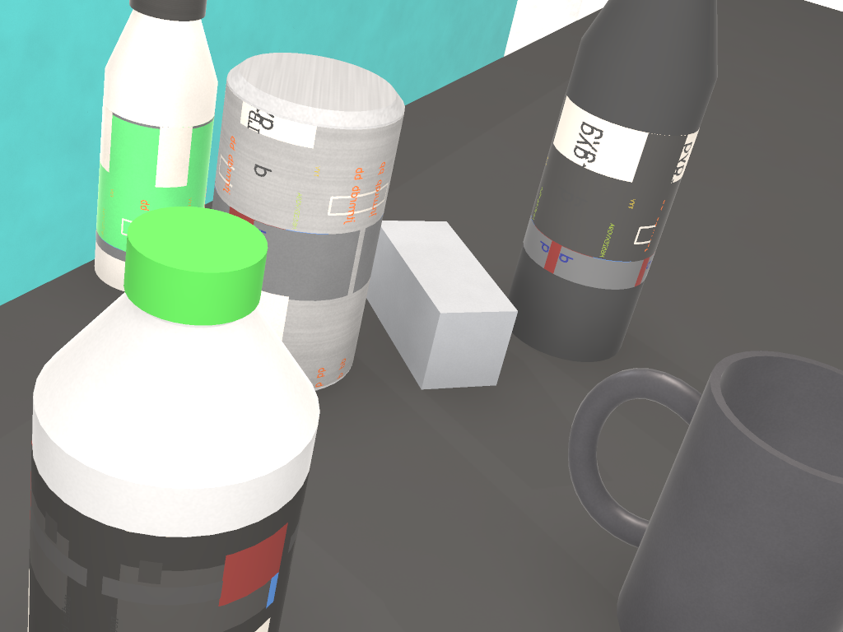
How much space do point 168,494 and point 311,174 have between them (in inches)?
6.76

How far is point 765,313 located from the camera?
0.578 m

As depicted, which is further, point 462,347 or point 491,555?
point 462,347

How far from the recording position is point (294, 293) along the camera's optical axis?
39.4 centimetres

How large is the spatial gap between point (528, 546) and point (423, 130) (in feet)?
1.306

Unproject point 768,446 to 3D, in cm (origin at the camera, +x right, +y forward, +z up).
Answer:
(9.5, 28.9, -3.6)

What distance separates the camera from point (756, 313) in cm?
57.6

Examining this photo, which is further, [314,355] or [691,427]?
[314,355]

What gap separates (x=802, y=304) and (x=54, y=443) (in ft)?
1.563

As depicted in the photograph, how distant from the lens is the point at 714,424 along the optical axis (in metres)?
0.303

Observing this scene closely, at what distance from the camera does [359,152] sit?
372 mm

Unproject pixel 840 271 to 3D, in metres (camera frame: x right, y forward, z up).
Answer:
(0.259, 0.650, 0.027)

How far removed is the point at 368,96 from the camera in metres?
0.382

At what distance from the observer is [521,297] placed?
49.5 centimetres

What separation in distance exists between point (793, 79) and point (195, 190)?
77.8 cm

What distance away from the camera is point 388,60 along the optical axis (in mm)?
1283

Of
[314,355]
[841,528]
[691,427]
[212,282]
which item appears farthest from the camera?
[314,355]
